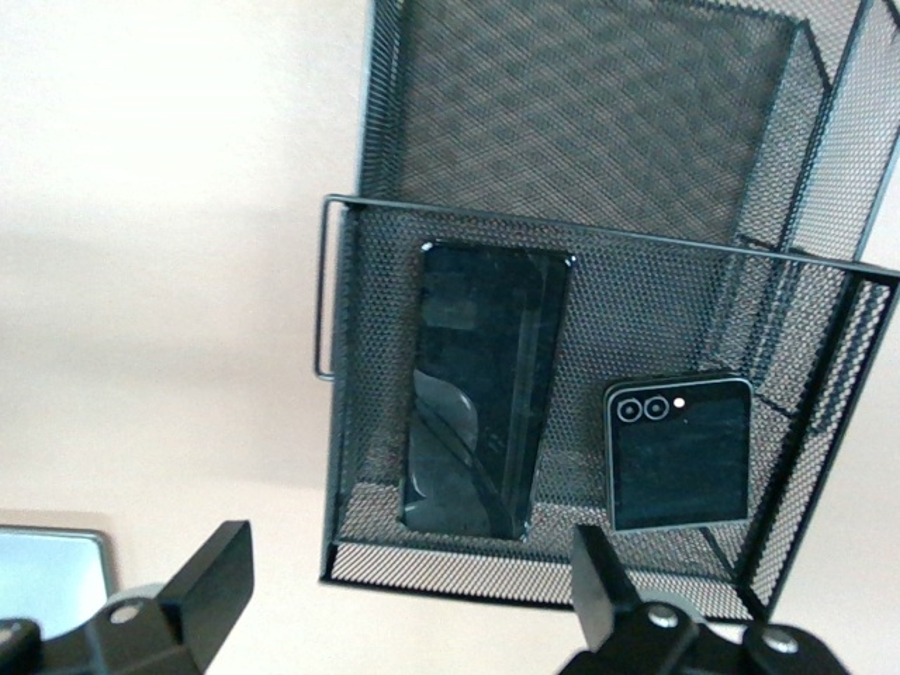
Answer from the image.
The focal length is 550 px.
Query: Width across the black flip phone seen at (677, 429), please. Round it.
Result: 0.07 m wide.
